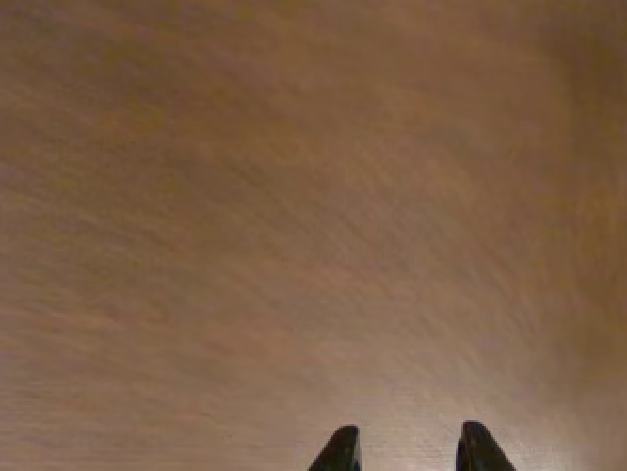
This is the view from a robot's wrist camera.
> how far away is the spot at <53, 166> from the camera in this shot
Depth: 170 mm.
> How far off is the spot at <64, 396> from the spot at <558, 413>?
It's about 157 mm.
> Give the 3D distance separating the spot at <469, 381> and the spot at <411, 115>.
Estimated: 89 mm.
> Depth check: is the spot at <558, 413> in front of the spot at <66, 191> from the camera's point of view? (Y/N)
N.
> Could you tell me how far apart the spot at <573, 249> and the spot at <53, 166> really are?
Best guess: 154 mm.
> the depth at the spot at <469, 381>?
I'd say 197 mm.
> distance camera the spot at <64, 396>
That's 184 mm.
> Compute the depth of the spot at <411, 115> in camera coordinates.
It's 177 mm away.
